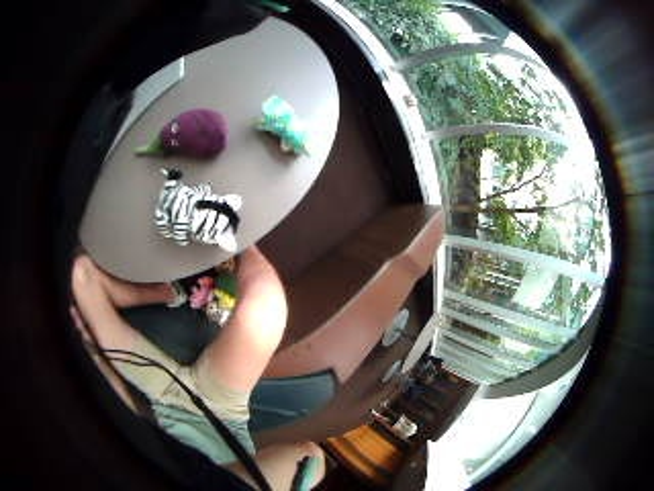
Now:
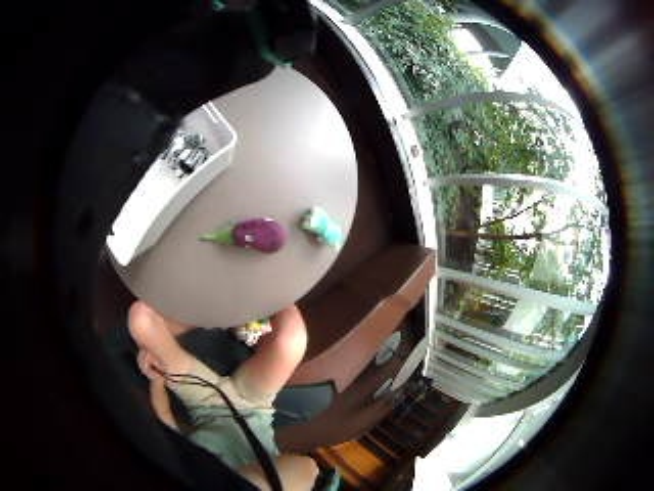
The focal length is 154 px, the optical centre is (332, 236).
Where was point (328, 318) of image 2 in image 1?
[319, 288]
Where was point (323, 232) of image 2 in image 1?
[285, 126]
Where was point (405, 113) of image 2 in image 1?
[393, 65]
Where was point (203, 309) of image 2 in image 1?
[134, 256]
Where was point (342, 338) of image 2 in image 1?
[337, 312]
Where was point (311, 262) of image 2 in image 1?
[274, 182]
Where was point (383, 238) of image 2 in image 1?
[381, 199]
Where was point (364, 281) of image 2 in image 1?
[363, 244]
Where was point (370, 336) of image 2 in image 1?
[375, 309]
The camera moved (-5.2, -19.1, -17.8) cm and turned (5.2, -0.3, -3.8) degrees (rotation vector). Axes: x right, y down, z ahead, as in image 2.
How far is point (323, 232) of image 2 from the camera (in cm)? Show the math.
Same point in image 1: (285, 126)
Lens distortion: too large to triangulate
Estimated depth ≈ 45.3 cm
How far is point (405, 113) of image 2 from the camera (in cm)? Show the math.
Same point in image 1: (393, 65)
Lens distortion: too large to triangulate
Estimated depth ≈ 105.5 cm
